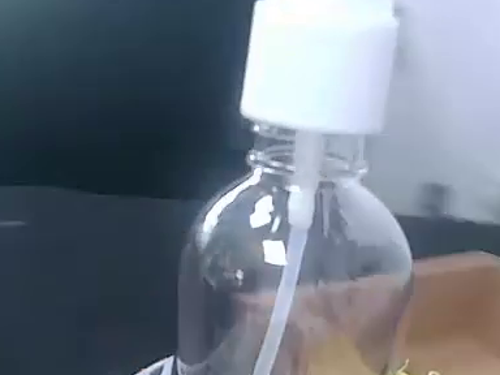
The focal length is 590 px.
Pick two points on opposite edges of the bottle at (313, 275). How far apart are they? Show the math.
Physical size ≈ 4.1 cm
Opposite edges: (180, 271), (411, 279)
Apparent size = √((411 − 180)² + (279 − 271)²) = 231 px
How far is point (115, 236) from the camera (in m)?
0.40
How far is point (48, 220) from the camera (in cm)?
40.2
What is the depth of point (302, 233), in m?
0.09
